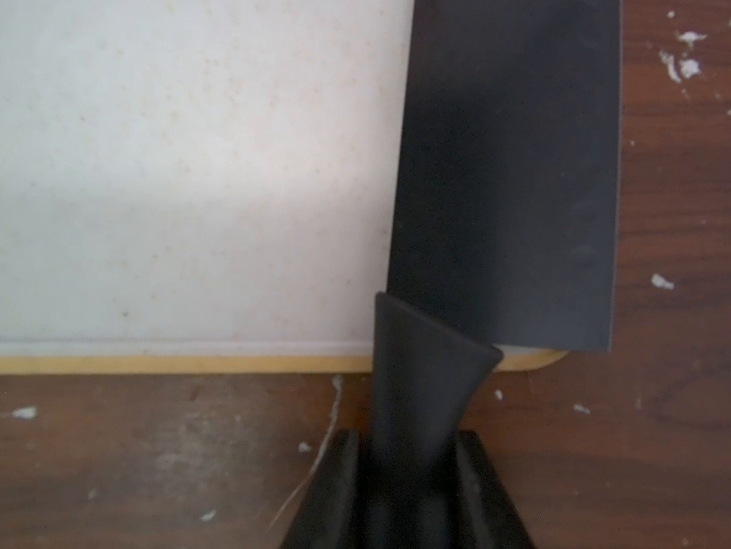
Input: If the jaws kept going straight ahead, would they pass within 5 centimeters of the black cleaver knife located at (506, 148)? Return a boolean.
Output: false
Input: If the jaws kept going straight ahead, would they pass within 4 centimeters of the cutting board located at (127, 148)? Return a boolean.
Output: false
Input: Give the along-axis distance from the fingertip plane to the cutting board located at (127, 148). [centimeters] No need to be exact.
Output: 4 centimeters
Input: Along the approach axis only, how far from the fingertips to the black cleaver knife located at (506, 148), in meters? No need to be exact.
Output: 0.04 meters
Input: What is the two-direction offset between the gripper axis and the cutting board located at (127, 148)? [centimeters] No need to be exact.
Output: 8 centimeters left, 7 centimeters up
